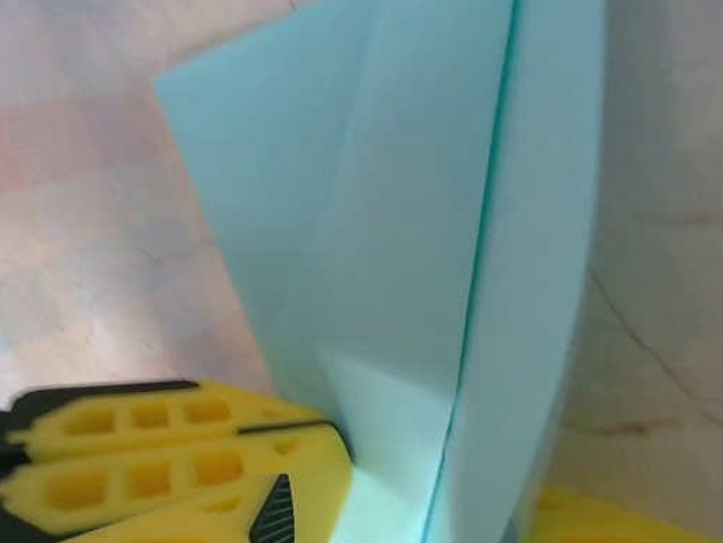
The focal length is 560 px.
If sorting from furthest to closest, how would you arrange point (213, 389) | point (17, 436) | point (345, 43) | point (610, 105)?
point (213, 389), point (17, 436), point (345, 43), point (610, 105)

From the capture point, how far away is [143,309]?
0.175 meters

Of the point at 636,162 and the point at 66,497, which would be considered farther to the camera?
the point at 66,497

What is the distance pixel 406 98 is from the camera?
0.267 ft

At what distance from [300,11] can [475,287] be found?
0.169ft

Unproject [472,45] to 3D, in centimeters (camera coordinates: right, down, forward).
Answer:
(1.4, -2.9, 7.2)

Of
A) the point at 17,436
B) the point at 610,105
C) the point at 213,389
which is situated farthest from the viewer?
the point at 213,389

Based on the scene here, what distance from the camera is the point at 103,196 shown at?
163mm

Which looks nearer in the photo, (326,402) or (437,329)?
(437,329)

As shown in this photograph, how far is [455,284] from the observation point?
0.285 ft

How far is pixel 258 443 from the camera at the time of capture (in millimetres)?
111

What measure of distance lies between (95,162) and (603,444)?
0.147 meters

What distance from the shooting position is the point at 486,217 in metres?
0.079

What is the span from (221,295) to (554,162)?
0.093m

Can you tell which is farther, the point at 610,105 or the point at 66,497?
the point at 66,497

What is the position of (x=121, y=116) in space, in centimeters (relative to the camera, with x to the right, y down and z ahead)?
(-5.9, -3.8, 13.9)

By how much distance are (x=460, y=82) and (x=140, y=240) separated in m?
0.114

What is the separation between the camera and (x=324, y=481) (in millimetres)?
112

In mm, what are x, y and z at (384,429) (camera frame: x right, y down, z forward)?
(5, 32, 112)

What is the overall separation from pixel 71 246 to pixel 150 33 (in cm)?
10.4

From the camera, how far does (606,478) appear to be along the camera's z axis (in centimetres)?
8.4

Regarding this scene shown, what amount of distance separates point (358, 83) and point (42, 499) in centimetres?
8.6

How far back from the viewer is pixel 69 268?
0.204 metres
